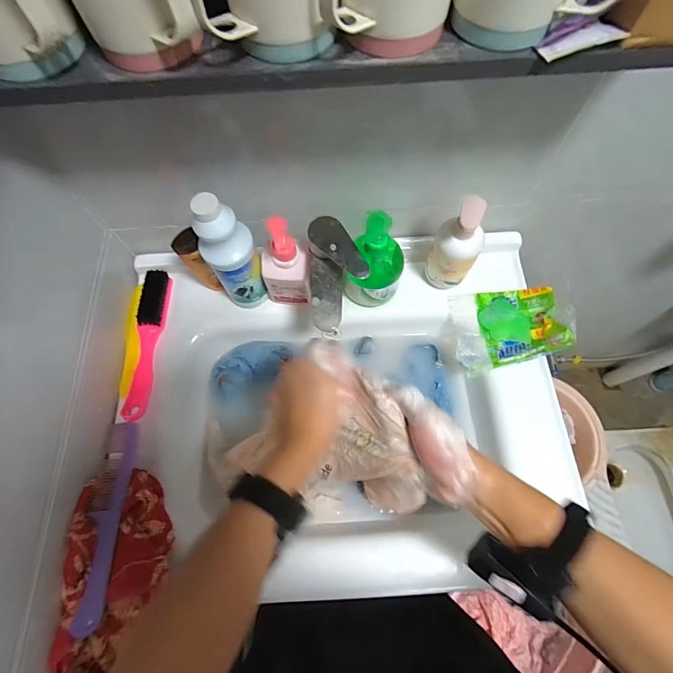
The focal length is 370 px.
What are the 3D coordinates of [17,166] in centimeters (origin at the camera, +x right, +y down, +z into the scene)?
(-32.0, -17.1, 37.2)

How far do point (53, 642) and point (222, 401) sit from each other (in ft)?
1.003

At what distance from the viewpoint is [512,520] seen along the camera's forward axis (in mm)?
281

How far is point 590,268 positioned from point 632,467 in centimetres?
76.9

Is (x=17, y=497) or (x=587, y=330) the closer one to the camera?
(x=17, y=497)

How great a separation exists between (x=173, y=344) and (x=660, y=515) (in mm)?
1614

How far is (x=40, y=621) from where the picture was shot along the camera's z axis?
37.5 cm

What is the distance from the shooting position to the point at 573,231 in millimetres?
1067

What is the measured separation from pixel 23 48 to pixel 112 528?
0.444 metres

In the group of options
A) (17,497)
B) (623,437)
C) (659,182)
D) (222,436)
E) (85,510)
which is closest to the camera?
(17,497)

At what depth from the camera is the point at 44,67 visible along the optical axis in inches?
10.14

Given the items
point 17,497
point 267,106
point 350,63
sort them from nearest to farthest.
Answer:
point 350,63
point 17,497
point 267,106

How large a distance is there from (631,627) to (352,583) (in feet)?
0.893

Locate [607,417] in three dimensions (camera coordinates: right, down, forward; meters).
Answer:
(0.984, 0.295, 1.344)

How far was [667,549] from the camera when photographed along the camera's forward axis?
48.27 inches

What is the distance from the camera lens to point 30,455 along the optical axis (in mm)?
371

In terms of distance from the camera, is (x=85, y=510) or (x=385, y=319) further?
(x=385, y=319)

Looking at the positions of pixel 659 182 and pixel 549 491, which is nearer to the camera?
pixel 549 491

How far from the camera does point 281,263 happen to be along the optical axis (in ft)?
1.600

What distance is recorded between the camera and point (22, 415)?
1.185ft

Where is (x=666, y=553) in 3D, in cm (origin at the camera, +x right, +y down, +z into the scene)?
(109.3, 72.1, 122.9)

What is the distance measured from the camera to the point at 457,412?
54.6 centimetres

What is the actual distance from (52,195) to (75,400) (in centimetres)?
23.6
